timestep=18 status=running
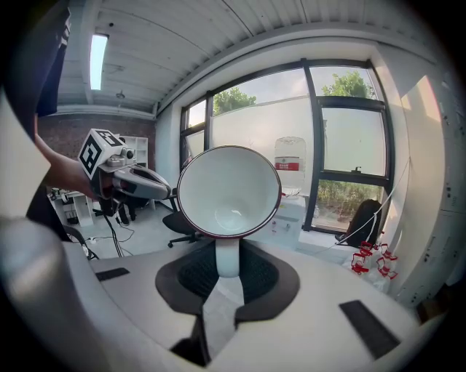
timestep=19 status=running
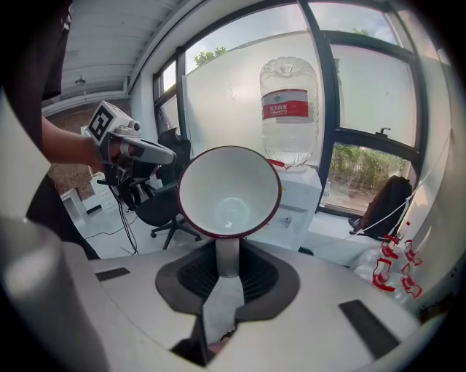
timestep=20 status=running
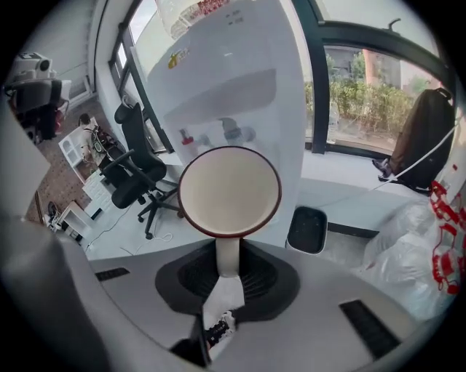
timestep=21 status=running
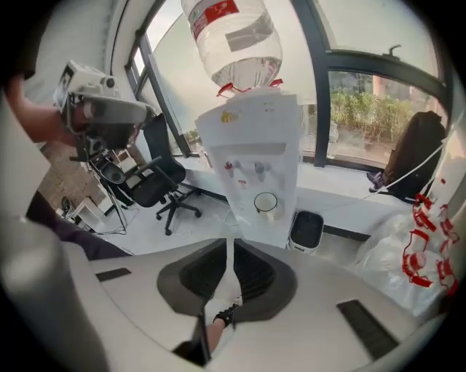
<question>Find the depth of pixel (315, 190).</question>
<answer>519 millimetres</answer>
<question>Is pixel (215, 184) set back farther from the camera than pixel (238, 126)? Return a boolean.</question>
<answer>True</answer>
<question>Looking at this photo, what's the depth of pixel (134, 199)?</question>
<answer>938 millimetres</answer>
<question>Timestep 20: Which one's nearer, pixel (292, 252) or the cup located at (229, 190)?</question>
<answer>Pixel (292, 252)</answer>
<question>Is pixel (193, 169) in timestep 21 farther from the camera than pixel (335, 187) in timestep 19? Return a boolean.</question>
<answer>True</answer>
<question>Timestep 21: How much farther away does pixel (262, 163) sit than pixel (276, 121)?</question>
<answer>85 millimetres</answer>
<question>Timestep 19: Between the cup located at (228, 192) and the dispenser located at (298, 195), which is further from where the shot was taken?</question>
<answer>The dispenser</answer>
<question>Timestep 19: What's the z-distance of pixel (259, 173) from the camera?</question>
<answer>102 millimetres</answer>
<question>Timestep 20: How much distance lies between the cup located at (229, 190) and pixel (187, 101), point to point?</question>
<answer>166 millimetres</answer>
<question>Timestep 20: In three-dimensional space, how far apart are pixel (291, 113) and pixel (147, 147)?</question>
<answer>1072 millimetres</answer>
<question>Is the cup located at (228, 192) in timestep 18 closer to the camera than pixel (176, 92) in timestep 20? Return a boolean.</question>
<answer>True</answer>
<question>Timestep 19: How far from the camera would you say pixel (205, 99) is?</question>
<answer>1173 millimetres</answer>
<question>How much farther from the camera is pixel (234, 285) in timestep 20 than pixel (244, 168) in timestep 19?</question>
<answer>372 millimetres</answer>
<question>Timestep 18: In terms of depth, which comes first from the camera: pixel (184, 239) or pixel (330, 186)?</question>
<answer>Pixel (330, 186)</answer>
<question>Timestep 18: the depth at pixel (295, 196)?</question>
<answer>820 millimetres</answer>
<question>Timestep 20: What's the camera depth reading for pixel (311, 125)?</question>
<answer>561 millimetres</answer>
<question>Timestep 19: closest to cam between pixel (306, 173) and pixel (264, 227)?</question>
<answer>Pixel (306, 173)</answer>
